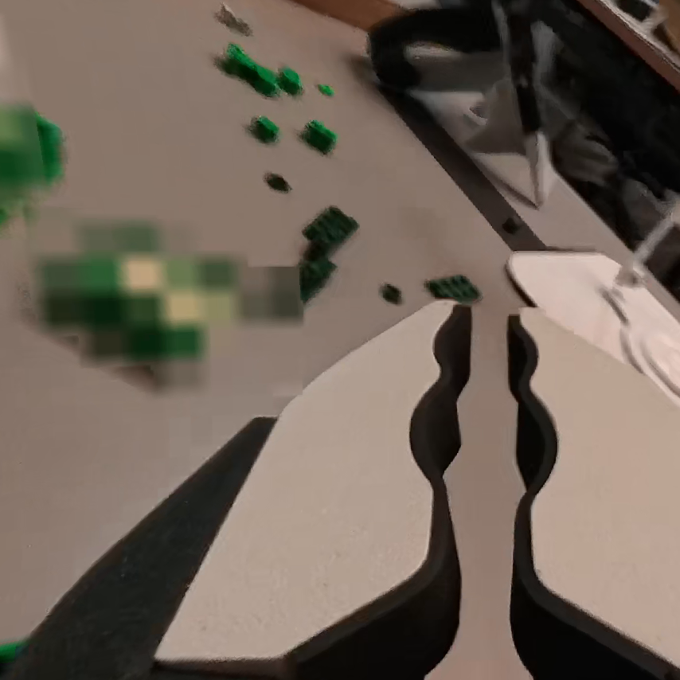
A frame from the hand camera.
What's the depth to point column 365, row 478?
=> 8.5 centimetres.
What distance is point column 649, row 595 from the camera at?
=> 6.2 centimetres.
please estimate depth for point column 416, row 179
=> 40.4 centimetres.
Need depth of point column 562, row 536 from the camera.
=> 7.1 centimetres.
